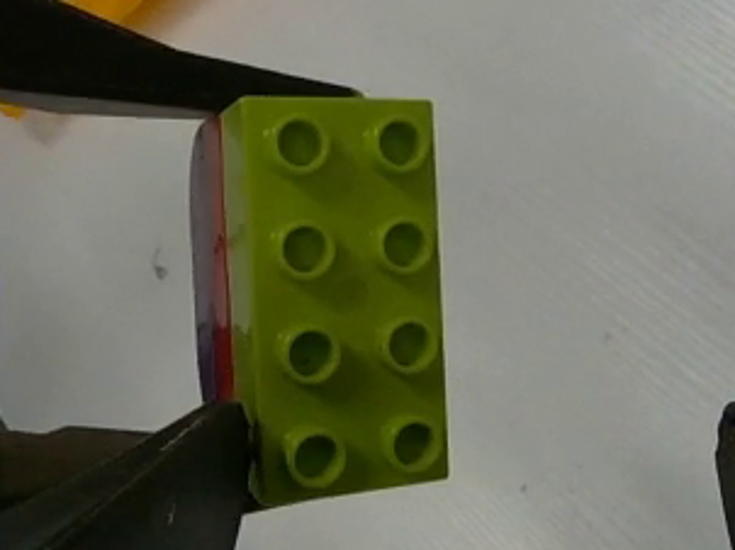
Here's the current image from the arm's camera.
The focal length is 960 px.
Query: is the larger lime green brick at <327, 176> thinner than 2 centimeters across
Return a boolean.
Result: false
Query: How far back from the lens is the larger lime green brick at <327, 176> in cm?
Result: 14.9 centimeters
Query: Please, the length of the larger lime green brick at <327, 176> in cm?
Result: 6.2 centimeters
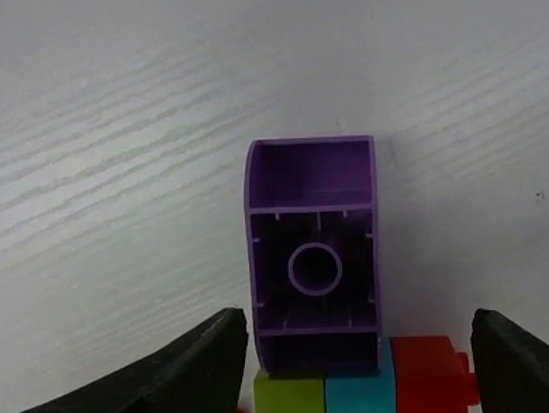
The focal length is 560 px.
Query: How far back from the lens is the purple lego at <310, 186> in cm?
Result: 14.4 centimeters
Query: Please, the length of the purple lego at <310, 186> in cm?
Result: 6.2 centimeters
